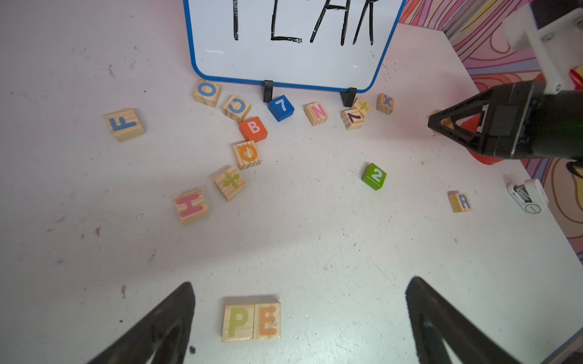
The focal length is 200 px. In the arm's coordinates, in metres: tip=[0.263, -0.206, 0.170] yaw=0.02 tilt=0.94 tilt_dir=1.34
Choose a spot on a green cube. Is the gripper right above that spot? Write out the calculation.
Green cube: pixel (373, 177)
Going straight down, the gripper lands at: (247, 285)
Error right in the picture ≈ 0.178 m
Error up in the picture ≈ 0.139 m
Picture right, in the arm's axes = (cos(yaw), sin(yaw)) = (cos(0.02), sin(0.02)) = (1.000, 0.020)
Picture up, in the arm's axes = (-sin(yaw), cos(yaw)) = (-0.020, 1.000)
Move = error right · picture right + error up · picture up = 0.178 · (1.000, 0.020) + 0.139 · (-0.020, 1.000) = (0.175, 0.143) m
Target = tip + move = (0.263, -0.206) + (0.175, 0.143) = (0.438, -0.063) m
Distance to move = √(0.175² + 0.143²) = 0.226 m
Lined up (within 0.02 m)? 0.226 ≥ 0.02, so no
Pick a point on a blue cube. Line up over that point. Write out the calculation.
Blue cube: pixel (280, 106)
Going straight down, the gripper lands at: (247, 285)
Error right in the picture ≈ 0.026 m
Error up in the picture ≈ 0.230 m
Picture right, in the arm's axes = (cos(yaw), sin(yaw)) = (cos(0.02), sin(0.02)) = (1.000, 0.020)
Picture up, in the arm's axes = (-sin(yaw), cos(yaw)) = (-0.020, 1.000)
Move = error right · picture right + error up · picture up = 0.026 · (1.000, 0.020) + 0.230 · (-0.020, 1.000) = (0.021, 0.231) m
Target = tip + move = (0.263, -0.206) + (0.021, 0.231) = (0.284, 0.025) m
Distance to move = √(0.021² + 0.231²) = 0.232 m
Lined up before moving (within 0.02 m)? 0.232 ≥ 0.02, so no
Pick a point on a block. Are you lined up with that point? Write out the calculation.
Block: pixel (124, 125)
Going straight down, the gripper lands at: (247, 285)
Error right in the picture ≈ -0.157 m
Error up in the picture ≈ 0.157 m
Picture right, in the arm's axes = (cos(yaw), sin(yaw)) = (cos(0.02), sin(0.02)) = (1.000, 0.020)
Picture up, in the arm's axes = (-sin(yaw), cos(yaw)) = (-0.020, 1.000)
Move = error right · picture right + error up · picture up = -0.157 · (1.000, 0.020) + 0.157 · (-0.020, 1.000) = (-0.160, 0.154) m
Target = tip + move = (0.263, -0.206) + (-0.160, 0.154) = (0.103, -0.052) m
Distance to move = √((-0.160)² + 0.154²) = 0.222 m
Lined up (within 0.02 m)? 0.222 ≥ 0.02, so no
